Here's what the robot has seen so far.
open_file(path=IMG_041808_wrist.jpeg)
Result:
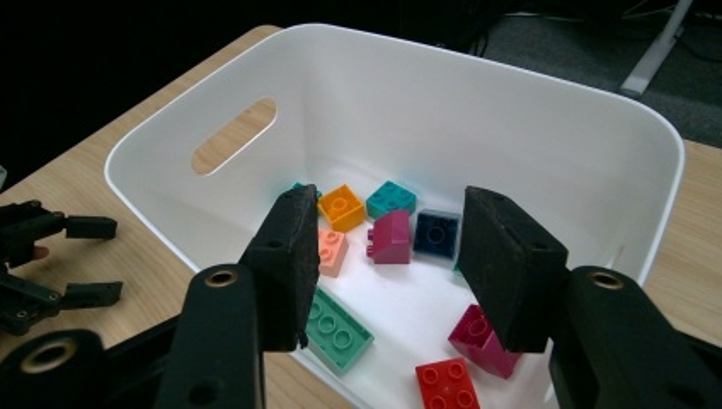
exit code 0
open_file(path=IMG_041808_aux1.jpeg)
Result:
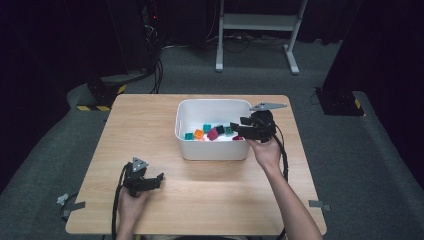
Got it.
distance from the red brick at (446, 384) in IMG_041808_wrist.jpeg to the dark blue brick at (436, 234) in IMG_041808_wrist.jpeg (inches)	4.3
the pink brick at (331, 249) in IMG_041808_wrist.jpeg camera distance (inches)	11.4
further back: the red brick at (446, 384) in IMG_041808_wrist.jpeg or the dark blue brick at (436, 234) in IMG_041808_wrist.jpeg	dark blue brick
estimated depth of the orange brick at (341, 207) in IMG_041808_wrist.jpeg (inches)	12.7
